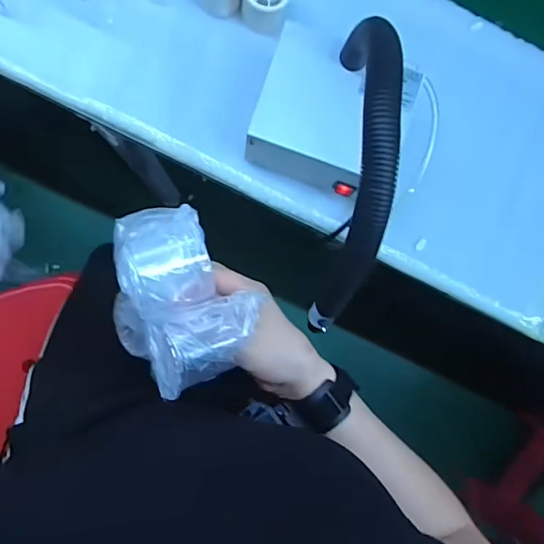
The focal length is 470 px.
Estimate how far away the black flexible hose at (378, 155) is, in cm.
39.7
